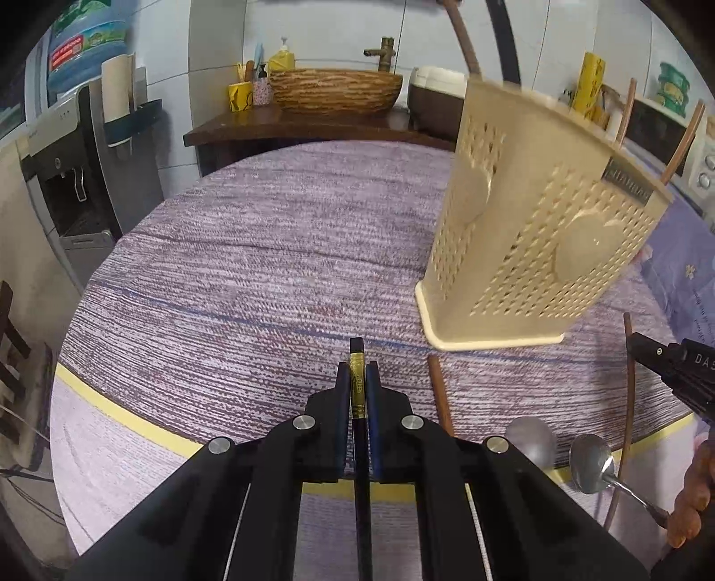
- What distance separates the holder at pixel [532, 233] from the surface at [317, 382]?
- Roughly 13.7 centimetres
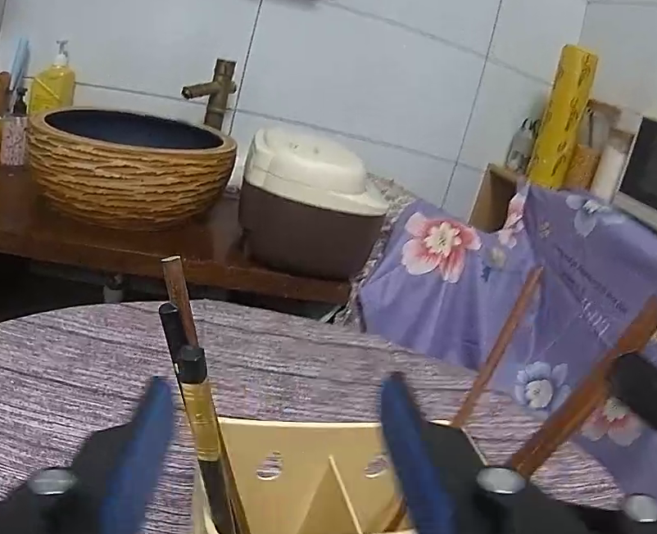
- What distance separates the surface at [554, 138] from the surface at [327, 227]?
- Roughly 70.5 centimetres
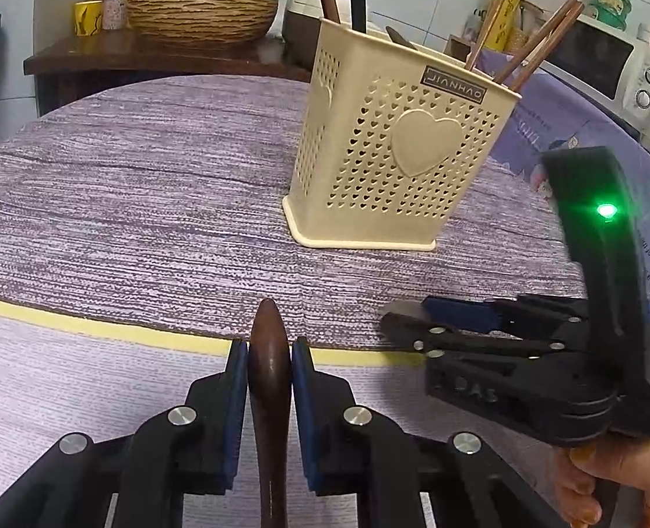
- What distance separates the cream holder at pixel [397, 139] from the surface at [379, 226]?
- Roughly 7.8 centimetres
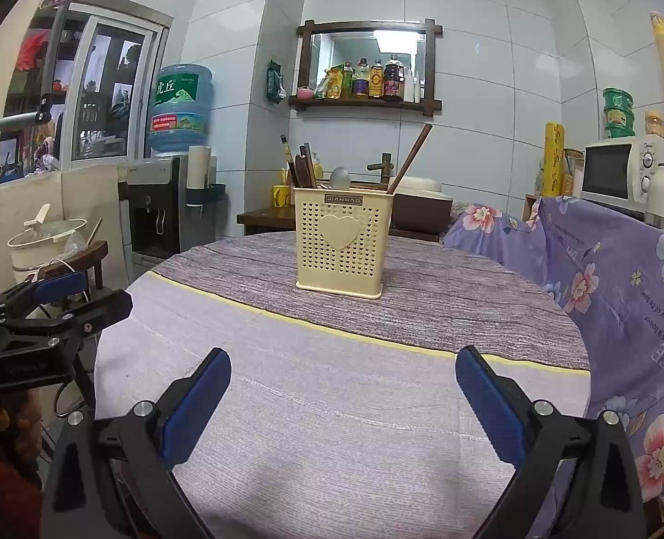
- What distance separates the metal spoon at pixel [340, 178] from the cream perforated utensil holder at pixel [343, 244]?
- Roughly 9.5 centimetres
